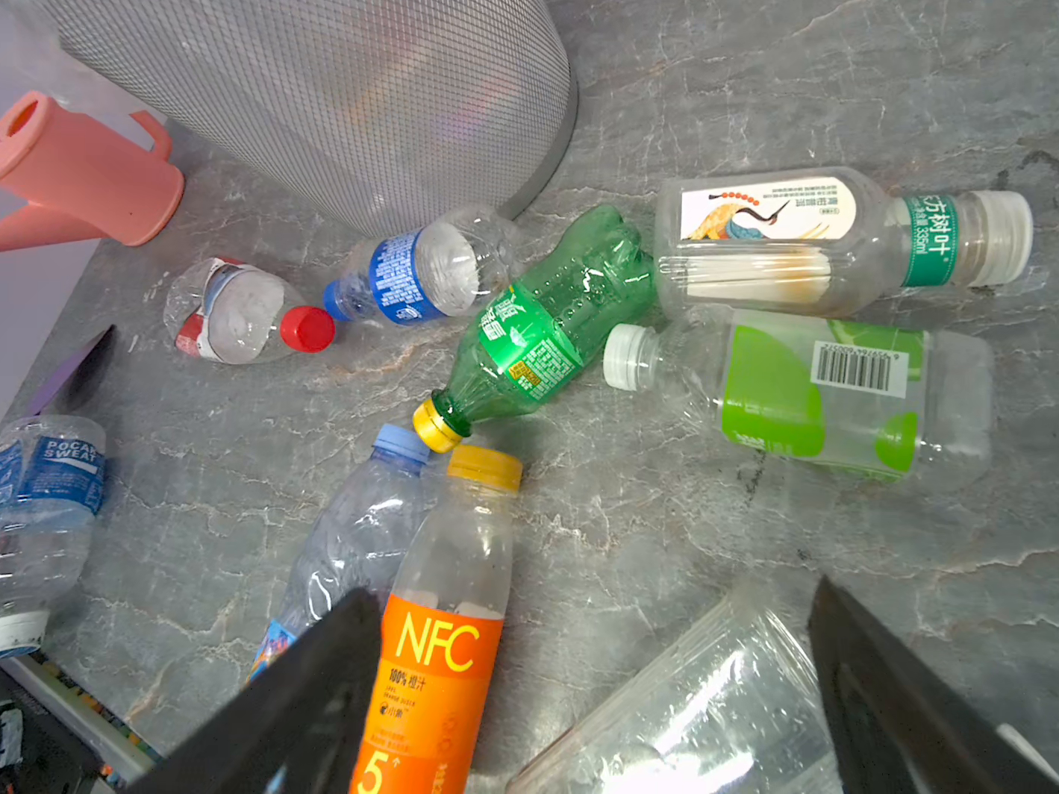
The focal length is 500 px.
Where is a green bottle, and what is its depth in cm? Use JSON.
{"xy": [539, 332], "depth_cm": 26.2}
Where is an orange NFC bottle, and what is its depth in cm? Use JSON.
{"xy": [445, 615], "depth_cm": 22.9}
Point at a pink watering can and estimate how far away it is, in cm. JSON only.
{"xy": [96, 186], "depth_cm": 48.9}
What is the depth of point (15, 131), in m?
0.473
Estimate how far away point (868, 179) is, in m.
0.231
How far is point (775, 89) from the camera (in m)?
0.327
